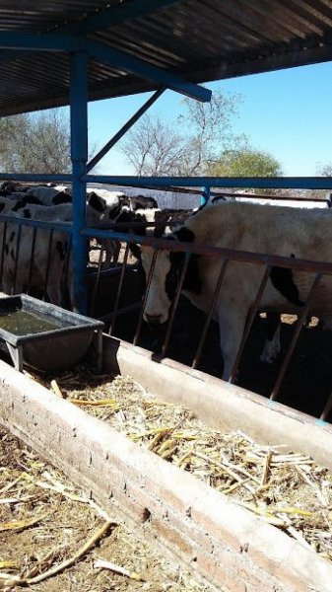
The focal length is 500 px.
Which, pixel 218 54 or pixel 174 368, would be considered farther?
pixel 218 54

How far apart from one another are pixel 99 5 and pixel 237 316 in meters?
2.87

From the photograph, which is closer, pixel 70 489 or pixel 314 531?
pixel 314 531

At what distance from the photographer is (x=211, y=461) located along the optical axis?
2.90 metres

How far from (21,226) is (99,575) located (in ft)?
15.7

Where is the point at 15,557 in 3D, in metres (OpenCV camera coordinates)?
(-0.71, 1.23, 2.33)

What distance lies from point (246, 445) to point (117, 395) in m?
1.13

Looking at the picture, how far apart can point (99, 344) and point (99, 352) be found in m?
0.07

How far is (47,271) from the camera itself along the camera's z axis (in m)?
5.98

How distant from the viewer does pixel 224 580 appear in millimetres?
2070

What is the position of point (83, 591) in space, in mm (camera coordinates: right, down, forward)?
(-361, 1287, 2164)

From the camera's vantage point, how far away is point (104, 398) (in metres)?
3.72

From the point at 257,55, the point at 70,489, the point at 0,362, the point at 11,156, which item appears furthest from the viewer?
the point at 11,156

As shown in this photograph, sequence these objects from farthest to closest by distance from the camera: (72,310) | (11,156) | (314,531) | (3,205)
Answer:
1. (11,156)
2. (3,205)
3. (72,310)
4. (314,531)

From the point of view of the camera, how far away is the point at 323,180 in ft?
10.6

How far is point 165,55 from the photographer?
4.95 metres

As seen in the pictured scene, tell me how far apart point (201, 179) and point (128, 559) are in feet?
9.08

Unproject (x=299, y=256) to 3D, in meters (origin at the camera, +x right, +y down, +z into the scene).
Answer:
(1.19, -0.36, 4.43)

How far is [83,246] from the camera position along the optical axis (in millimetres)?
4957

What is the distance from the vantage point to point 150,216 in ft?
30.0

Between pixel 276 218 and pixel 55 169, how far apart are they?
4084 cm

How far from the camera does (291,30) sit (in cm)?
398
